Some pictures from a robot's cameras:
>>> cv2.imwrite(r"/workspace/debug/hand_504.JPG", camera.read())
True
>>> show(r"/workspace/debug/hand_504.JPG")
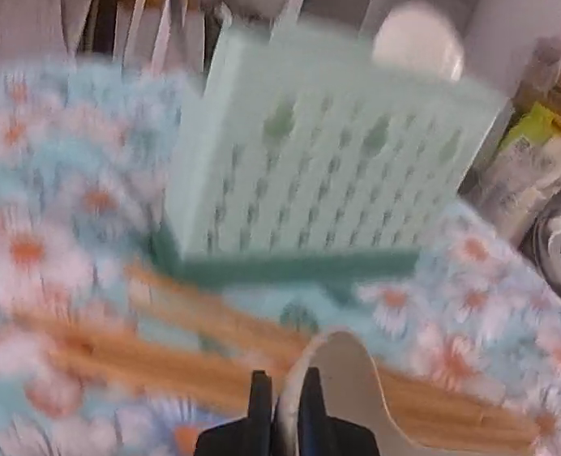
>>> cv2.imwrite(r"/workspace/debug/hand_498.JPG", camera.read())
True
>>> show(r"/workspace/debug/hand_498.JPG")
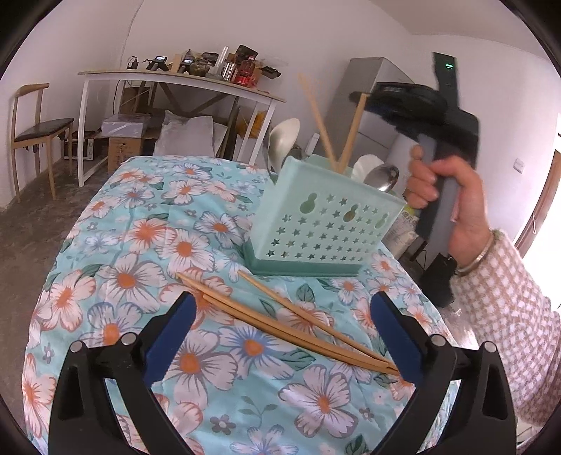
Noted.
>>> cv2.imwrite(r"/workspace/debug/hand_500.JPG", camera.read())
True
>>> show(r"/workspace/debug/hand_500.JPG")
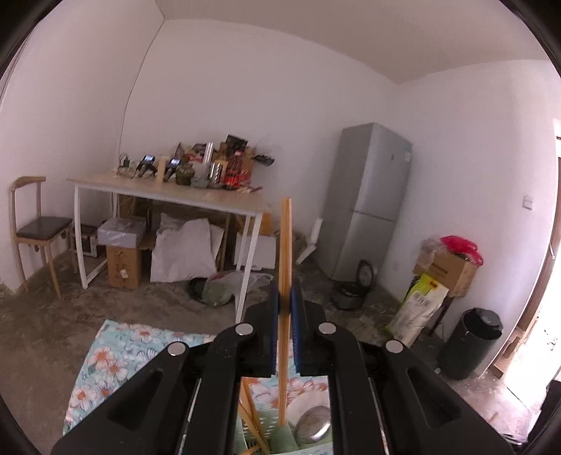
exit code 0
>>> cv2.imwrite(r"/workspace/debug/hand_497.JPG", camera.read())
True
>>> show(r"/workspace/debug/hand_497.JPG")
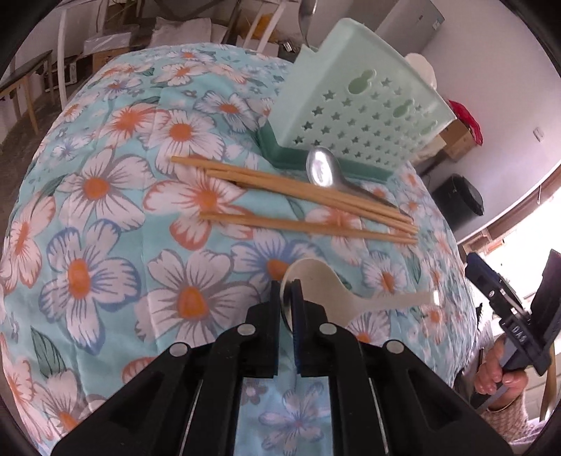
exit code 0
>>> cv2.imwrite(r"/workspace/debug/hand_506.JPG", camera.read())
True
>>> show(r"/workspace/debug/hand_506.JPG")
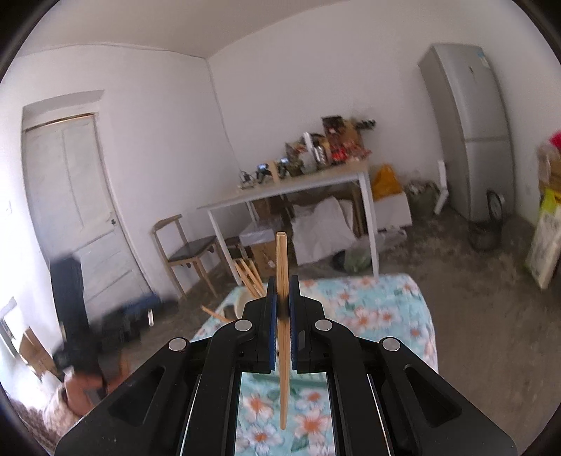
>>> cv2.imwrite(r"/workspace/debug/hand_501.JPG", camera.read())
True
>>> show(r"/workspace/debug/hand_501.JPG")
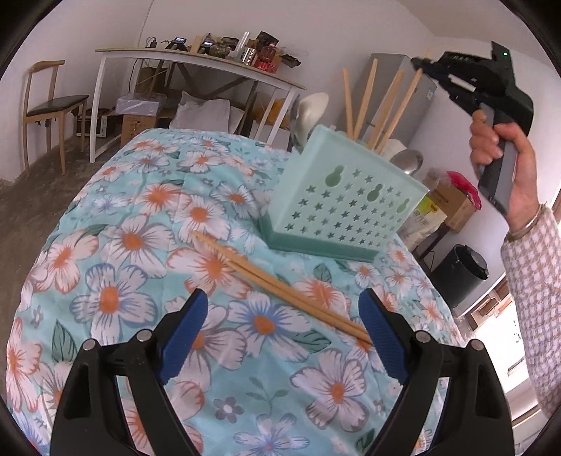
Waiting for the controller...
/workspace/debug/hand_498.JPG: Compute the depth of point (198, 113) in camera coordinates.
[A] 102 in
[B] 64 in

[B]

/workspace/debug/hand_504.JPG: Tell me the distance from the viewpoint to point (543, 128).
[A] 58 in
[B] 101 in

[A]

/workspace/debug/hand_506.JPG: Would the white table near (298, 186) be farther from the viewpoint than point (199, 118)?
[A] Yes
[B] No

[B]

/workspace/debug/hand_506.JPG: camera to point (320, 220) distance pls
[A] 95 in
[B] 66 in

[B]

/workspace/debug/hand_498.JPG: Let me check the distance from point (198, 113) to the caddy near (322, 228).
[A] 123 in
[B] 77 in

[B]

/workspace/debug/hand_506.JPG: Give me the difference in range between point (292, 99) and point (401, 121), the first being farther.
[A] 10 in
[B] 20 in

[A]

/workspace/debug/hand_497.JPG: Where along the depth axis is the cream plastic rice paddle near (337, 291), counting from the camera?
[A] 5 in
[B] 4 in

[A]

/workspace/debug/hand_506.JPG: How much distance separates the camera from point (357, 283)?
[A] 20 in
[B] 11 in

[A]

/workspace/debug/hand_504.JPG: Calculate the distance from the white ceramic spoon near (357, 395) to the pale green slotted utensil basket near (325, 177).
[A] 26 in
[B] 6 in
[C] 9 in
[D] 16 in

[B]

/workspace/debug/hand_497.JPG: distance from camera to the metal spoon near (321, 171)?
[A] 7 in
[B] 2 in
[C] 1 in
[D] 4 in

[A]

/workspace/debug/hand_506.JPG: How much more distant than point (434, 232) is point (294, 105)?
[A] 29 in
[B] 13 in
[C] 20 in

[C]

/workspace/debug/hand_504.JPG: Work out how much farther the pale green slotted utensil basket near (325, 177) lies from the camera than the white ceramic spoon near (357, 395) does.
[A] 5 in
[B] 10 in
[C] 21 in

[A]

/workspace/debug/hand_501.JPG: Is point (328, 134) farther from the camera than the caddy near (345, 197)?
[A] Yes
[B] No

[B]

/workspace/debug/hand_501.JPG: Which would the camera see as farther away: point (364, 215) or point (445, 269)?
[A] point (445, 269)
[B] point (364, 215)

[A]

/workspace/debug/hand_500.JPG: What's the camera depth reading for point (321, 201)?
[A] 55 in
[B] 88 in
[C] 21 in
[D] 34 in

[B]

